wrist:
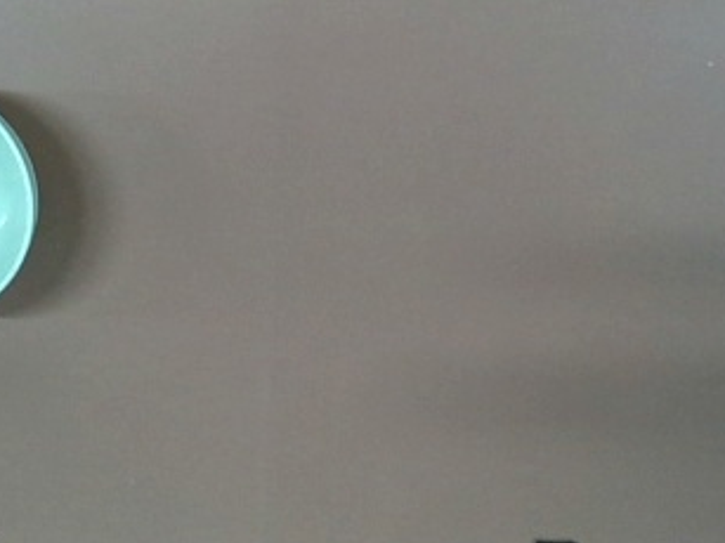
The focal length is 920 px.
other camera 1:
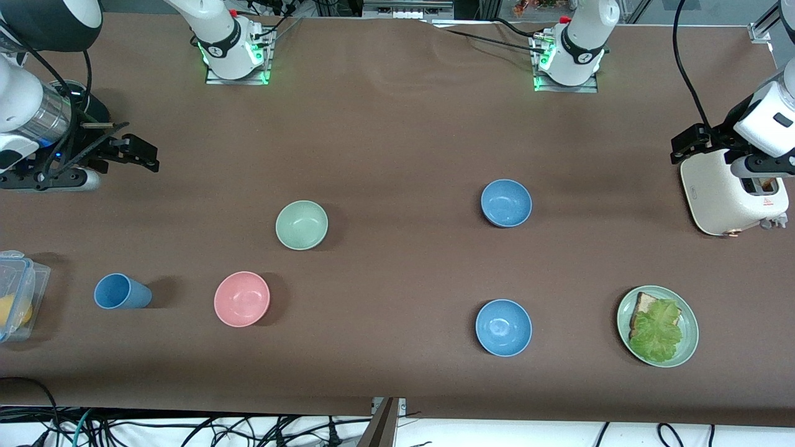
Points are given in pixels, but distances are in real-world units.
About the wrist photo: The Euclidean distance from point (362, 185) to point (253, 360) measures 124 mm.
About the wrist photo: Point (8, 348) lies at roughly 549 mm from the camera.
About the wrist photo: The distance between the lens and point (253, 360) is 551 mm.
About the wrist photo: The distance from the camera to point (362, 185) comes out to 525 mm.
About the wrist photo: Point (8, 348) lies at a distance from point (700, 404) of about 419 mm.
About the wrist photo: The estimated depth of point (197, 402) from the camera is 557 mm.
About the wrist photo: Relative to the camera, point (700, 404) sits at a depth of 558 mm.
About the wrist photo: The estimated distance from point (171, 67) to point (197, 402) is 201 mm.
